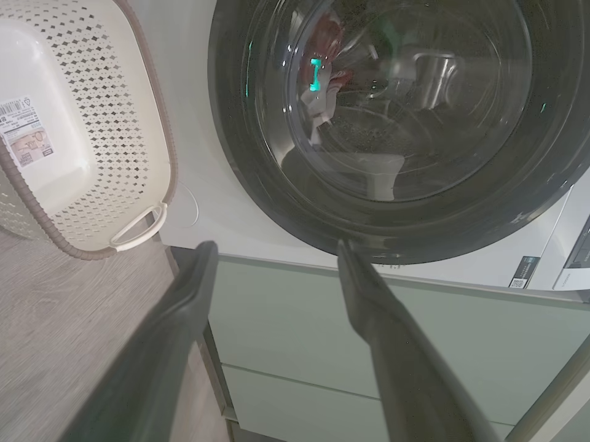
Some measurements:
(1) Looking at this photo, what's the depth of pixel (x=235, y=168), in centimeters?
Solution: Approximately 47.2 centimeters.
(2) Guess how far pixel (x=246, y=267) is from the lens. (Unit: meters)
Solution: Maybe 0.619 meters.
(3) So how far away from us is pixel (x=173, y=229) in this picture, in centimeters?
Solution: The depth is 61.2 centimeters.
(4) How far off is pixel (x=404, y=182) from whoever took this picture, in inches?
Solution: Depth: 19.6 inches.
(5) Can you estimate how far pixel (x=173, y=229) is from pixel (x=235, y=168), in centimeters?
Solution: About 23.3 centimeters, straight-line.
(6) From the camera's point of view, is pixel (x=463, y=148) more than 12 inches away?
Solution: yes
